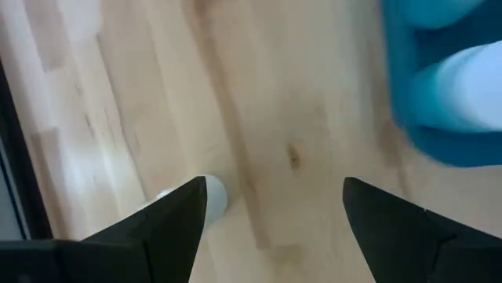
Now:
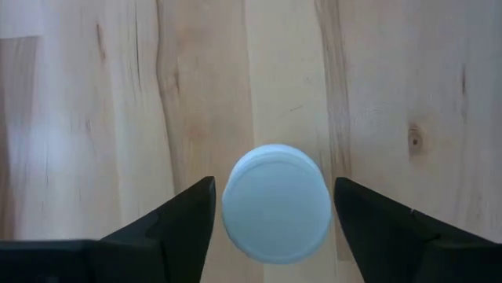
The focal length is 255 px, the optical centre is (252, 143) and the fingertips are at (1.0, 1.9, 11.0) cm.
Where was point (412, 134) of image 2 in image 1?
[291, 154]
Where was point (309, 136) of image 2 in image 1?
[221, 165]
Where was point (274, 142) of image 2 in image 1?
[200, 173]
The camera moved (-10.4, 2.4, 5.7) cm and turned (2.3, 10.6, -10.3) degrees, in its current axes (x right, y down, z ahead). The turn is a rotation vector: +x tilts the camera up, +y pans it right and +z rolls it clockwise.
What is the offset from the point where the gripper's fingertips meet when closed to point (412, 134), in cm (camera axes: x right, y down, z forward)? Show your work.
Match in image 1: (291, 154)
Lens distortion: small
Corrected for the turn = (291, 154) rotated by (-2.3, -10.6, 10.3) degrees = (240, 167)
Parallax in x = 240 - 412 = -172 px
Pixels from centre = 240 - 252 = -12 px
Depth = (focal length * move right - pixels from centre * move ahead) / parallax = (255 * (-10.4) - (-12) * 5.7) / (-172) = (-2652 - (-68.4)) / (-172) = -2583.6 / (-172) = 15.0 cm
Right of the camera = (x - centre x) * depth / focal length = (412 - 252) * 15.0 / 255 = 9.4 cm
Down from the camera = (y - centre y) * depth / focal length = (134 - 143) * 15.0 / 255 = -0.5 cm
From the fingertips = (right, down, depth) - fingertips = (9.4, -0.5, 15.0) - (1.0, 1.9, 11.0) = (8.4, -2.4, 4.0) cm
Between the fingers? no
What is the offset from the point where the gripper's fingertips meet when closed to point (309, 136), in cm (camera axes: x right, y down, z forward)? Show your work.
Match in image 1: (221, 165)
Lens distortion: small
Corrected for the turn = (221, 165) rotated by (-2.3, -10.6, 10.3) degrees = (167, 166)
Parallax in x = 167 - 309 = -142 px
Pixels from centre = 167 - 252 = -85 px
Depth = (focal length * move right - pixels from centre * move ahead) / parallax = (255 * (-10.4) - (-85) * 5.7) / (-142) = (-2652 - (-484.5)) / (-142) = -2167.5 / (-142) = 15.3 cm
Right of the camera = (x - centre x) * depth / focal length = (309 - 252) * 15.3 / 255 = 3.4 cm
Down from the camera = (y - centre y) * depth / focal length = (136 - 143) * 15.3 / 255 = -0.4 cm
From the fingertips = (right, down, depth) - fingertips = (3.4, -0.4, 15.3) - (1.0, 1.9, 11.0) = (2.4, -2.3, 4.3) cm
Between the fingers? no
